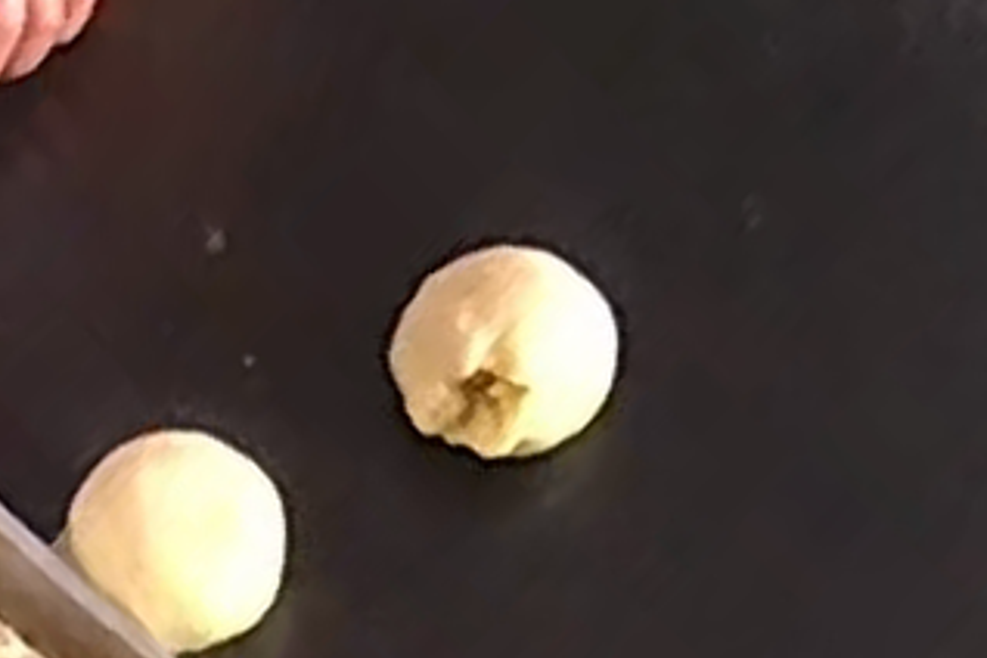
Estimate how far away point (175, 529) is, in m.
0.688
